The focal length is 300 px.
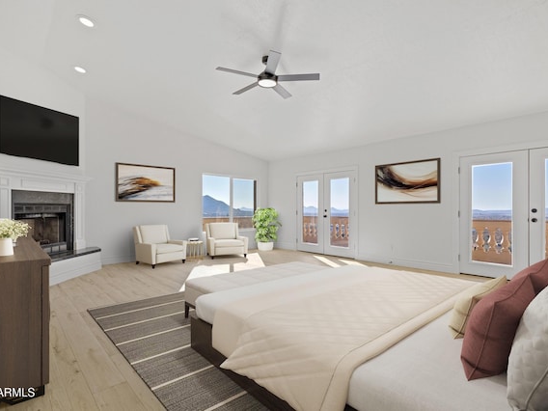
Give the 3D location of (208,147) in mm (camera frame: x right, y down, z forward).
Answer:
(-1547, -1388, 7235)

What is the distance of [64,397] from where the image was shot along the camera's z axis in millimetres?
1760

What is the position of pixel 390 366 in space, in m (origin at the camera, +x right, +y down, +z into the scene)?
(0.46, 0.64, 1.21)

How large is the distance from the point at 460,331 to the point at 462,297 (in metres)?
0.15

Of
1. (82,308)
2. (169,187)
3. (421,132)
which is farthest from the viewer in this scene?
(169,187)

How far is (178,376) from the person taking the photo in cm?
195

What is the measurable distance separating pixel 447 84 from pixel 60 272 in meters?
5.81

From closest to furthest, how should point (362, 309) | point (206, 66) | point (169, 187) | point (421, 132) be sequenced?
point (362, 309), point (206, 66), point (421, 132), point (169, 187)

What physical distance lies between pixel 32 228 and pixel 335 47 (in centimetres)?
501

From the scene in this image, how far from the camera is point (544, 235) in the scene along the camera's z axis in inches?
164

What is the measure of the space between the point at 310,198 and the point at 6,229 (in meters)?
5.99

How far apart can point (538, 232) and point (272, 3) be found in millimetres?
4526

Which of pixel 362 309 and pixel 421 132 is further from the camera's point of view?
pixel 421 132

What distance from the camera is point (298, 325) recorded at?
1.58 meters

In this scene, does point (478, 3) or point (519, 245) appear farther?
point (519, 245)

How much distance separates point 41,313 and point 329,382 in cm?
172

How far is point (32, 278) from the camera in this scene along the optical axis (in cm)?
181

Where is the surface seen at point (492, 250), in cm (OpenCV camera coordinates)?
(337, 69, 468)

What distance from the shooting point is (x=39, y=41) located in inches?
155

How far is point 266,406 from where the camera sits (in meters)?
1.59

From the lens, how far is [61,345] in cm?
239

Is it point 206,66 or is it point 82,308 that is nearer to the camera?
point 82,308

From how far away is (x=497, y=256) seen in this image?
4626 millimetres
